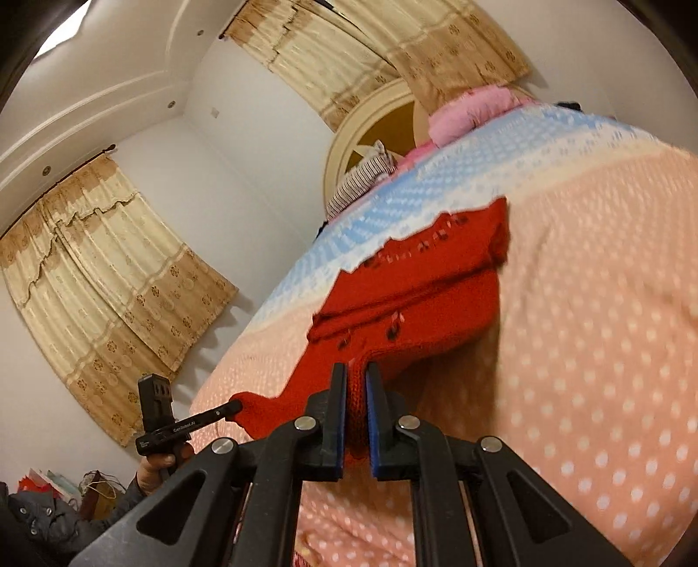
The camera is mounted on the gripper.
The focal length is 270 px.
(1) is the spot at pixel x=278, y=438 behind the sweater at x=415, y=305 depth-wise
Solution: No
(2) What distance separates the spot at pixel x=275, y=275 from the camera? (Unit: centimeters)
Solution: ~235.9 cm
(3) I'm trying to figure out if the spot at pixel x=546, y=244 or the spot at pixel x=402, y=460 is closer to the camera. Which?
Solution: The spot at pixel x=402, y=460
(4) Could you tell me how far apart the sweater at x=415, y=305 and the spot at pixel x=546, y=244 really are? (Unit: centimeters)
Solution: ~18.7 cm
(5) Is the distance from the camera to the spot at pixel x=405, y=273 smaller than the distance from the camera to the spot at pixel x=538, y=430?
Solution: No
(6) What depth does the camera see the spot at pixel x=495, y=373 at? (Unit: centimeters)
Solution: ~19.0 cm
